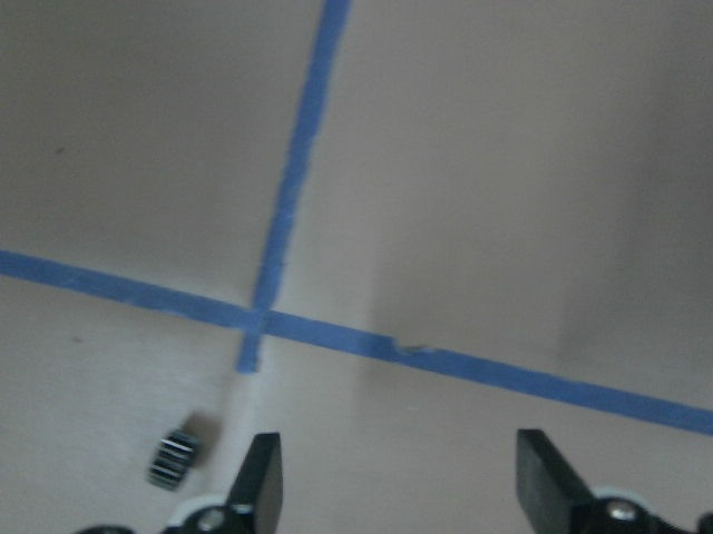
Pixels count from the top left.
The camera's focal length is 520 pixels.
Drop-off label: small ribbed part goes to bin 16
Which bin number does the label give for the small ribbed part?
The label says it goes to bin 16.
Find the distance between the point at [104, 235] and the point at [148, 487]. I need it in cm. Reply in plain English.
Looks like 10.6cm.
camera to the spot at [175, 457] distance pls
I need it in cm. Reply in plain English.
Looks like 20.8cm.
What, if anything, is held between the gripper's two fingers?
Nothing
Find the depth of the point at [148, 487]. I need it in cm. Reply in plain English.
About 21.5cm from the camera.
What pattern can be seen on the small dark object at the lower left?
Parallel light and dark stripes
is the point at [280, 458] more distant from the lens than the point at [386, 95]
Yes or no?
No.
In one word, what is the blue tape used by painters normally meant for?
Masking
